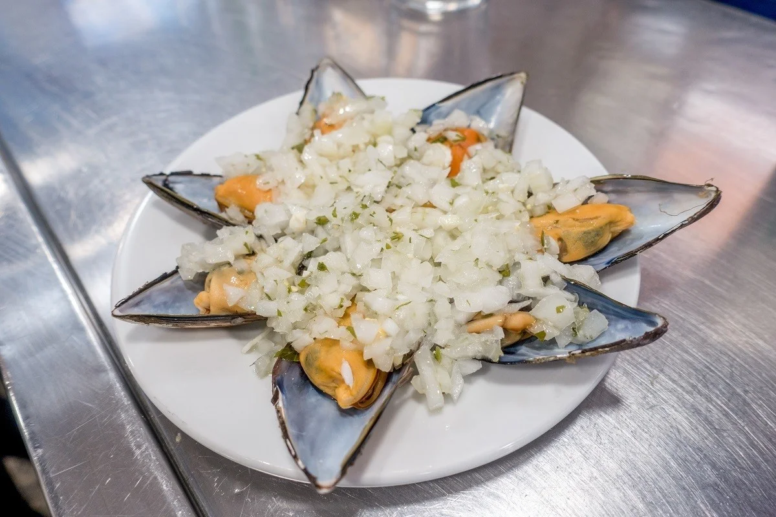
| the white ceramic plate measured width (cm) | 16.9 |
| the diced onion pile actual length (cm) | 15.5 |
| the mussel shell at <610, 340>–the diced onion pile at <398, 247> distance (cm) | 8.0 |
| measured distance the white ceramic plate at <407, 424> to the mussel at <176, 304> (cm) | 9.7 |
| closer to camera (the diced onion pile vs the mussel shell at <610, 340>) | mussel shell |
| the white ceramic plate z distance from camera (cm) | 20.4 |
